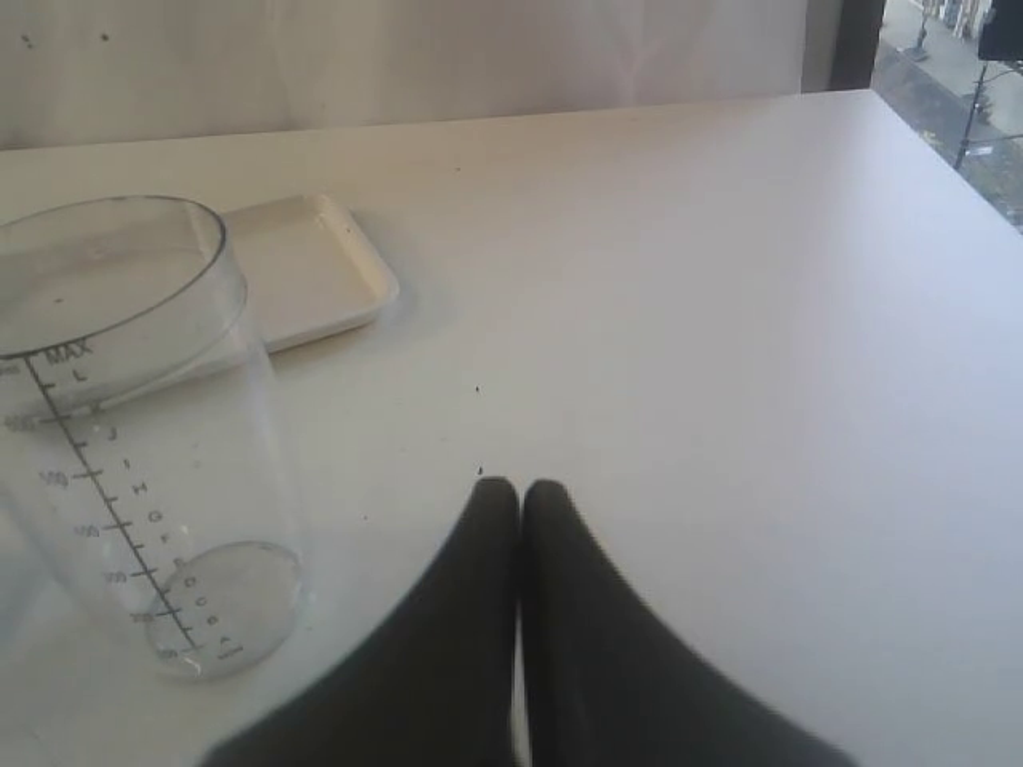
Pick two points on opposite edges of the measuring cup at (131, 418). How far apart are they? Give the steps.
Real size ~ 16.4 cm
Edge pixels: (88, 203), (184, 674)
Size in pixels = sqrt((184 - 88)**2 + (674 - 203)**2) = 481 px
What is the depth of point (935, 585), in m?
0.30
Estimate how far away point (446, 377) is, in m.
0.42
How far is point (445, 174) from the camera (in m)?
0.64
